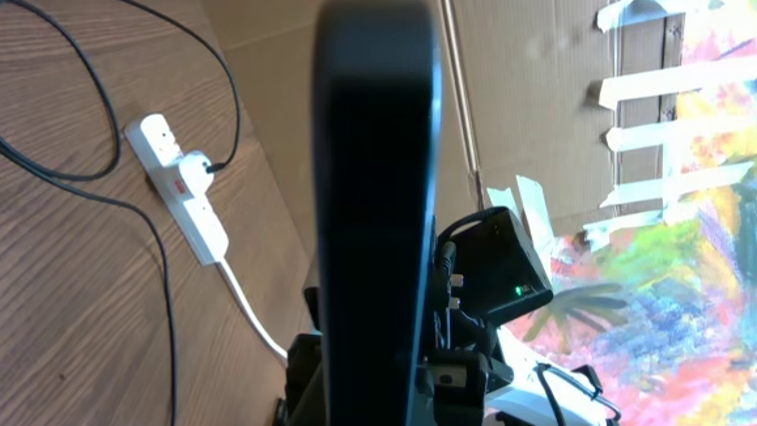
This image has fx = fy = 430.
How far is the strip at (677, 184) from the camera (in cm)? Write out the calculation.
Real size ≈ 31.3 cm
Endpoints: (607, 197), (746, 172)
Size in pixels = √((746 - 607)² + (197 - 172)²) = 141 px
Distance = focal length × real size / size in pixels = 430 × 31.3 / 141 = 95.5 cm
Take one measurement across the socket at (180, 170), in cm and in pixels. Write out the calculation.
Real size ≈ 20.0 cm
Endpoints: (148, 116), (226, 249)
Size in pixels = √((226 - 148)² + (249 - 116)²) = 154 px
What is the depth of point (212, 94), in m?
0.741
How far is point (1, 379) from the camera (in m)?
0.304
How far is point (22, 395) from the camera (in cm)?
31.5
